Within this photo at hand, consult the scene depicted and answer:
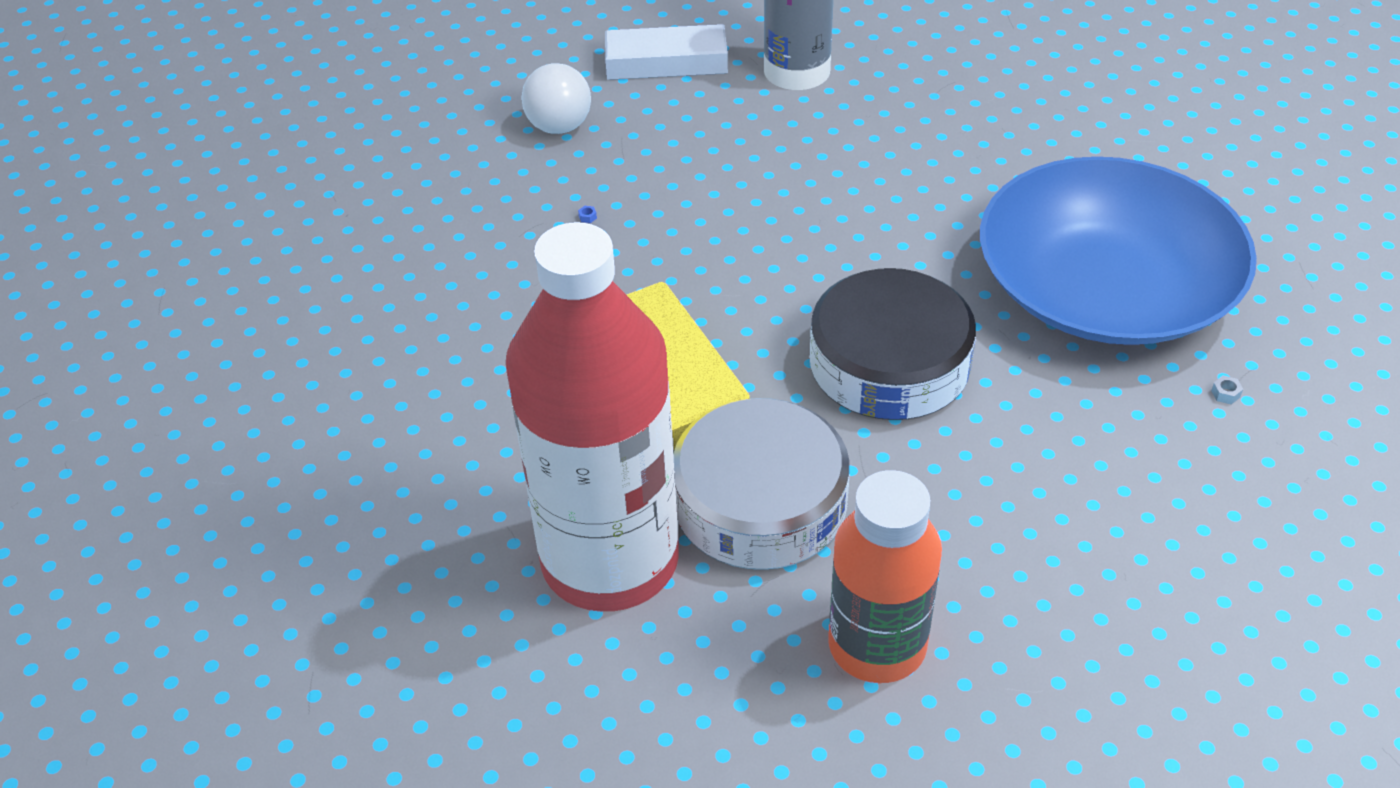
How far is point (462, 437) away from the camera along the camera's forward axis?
0.78m

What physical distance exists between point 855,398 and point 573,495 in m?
0.19

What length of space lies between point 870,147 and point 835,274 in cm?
11.7

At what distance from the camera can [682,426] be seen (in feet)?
2.47

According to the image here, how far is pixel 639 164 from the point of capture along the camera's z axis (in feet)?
3.05

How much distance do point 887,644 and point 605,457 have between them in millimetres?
148

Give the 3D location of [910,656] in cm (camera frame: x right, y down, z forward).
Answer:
(9.3, 11.5, 66.8)

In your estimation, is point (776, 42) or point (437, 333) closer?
point (437, 333)

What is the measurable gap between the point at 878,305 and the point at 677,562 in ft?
0.58

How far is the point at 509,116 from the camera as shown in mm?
965

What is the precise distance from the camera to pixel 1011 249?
2.787 ft

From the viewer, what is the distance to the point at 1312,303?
0.83m

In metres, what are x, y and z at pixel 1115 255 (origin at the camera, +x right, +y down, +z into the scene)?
(0.234, -0.078, 0.857)

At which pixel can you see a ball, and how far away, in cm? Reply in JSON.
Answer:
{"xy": [556, 98], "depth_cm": 92.0}

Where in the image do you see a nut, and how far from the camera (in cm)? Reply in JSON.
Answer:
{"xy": [1228, 385], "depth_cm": 79.0}

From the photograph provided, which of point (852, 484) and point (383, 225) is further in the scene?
point (383, 225)

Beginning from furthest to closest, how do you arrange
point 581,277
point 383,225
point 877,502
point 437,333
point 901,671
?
point 383,225 > point 437,333 > point 901,671 > point 877,502 > point 581,277

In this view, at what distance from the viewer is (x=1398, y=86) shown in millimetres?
962

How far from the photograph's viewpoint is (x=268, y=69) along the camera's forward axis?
1007 millimetres
